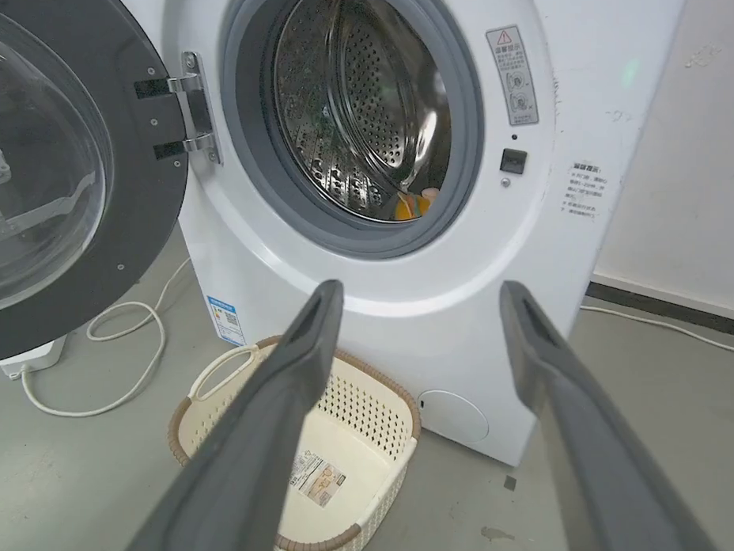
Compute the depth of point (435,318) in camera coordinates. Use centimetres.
48.4 centimetres
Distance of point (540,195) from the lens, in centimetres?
34.7 centimetres
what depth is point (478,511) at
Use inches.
21.7 inches
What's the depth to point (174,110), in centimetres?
50.1 centimetres
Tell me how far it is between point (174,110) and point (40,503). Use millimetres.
599 millimetres
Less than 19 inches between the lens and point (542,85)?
Yes
